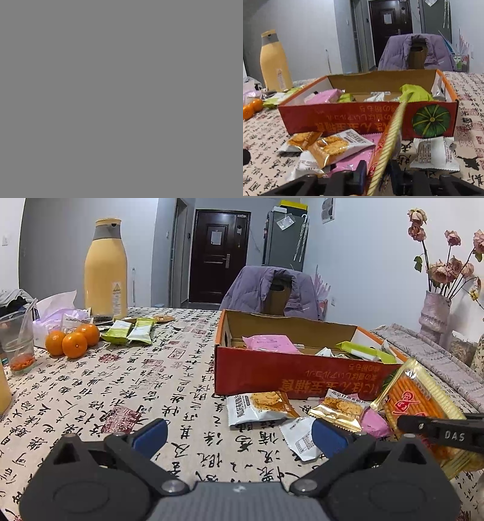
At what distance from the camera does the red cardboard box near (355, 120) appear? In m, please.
0.26 meters
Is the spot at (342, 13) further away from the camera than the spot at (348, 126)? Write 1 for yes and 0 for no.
1
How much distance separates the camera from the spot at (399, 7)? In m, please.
4.16 meters
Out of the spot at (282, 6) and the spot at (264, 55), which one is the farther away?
the spot at (282, 6)
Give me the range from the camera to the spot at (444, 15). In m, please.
2.50 meters
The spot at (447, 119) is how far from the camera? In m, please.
0.22 meters
